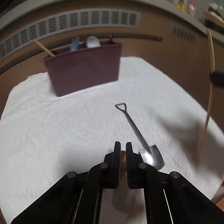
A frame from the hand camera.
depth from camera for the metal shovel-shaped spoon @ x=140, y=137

17.1cm

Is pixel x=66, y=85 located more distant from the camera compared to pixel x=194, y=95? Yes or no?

no

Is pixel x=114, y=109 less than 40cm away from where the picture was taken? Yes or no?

yes

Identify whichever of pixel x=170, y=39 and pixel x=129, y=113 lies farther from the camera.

pixel x=170, y=39

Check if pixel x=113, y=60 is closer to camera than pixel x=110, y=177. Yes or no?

no

